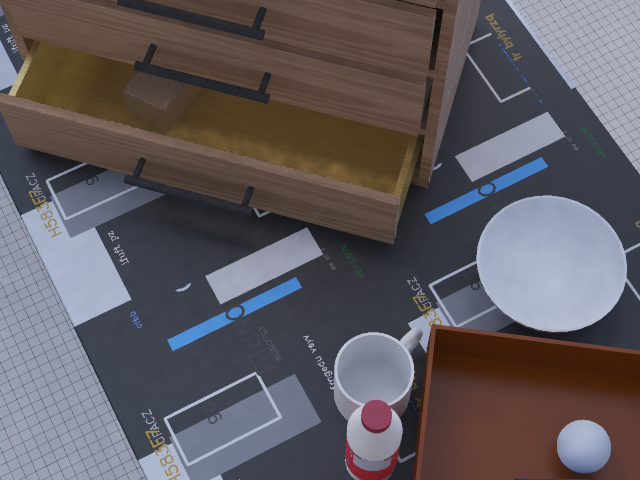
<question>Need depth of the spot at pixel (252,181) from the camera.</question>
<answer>1.37 metres</answer>
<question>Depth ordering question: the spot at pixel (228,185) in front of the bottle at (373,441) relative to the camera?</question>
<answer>No</answer>
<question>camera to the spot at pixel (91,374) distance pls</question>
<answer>2.04 metres</answer>
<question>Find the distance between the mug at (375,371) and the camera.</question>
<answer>1.35 metres</answer>
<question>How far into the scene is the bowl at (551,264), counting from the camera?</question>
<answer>1.41 metres</answer>
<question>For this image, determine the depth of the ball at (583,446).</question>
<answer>1.26 metres</answer>
